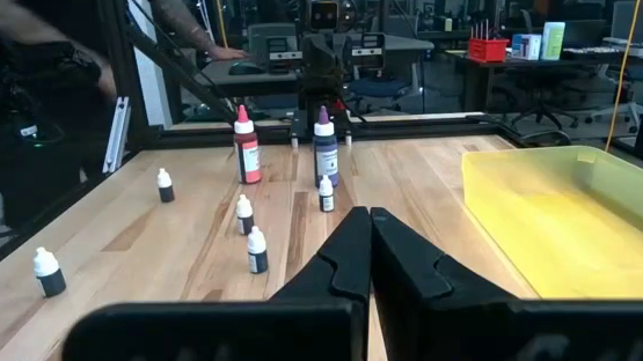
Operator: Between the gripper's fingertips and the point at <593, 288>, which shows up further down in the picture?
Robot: the point at <593, 288>
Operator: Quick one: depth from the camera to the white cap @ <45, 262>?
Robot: 33.1cm
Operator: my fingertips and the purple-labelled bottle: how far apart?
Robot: 36.5cm
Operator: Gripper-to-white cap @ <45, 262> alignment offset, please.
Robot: 26.5cm left, 14.8cm down
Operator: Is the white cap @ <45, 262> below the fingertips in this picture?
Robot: yes
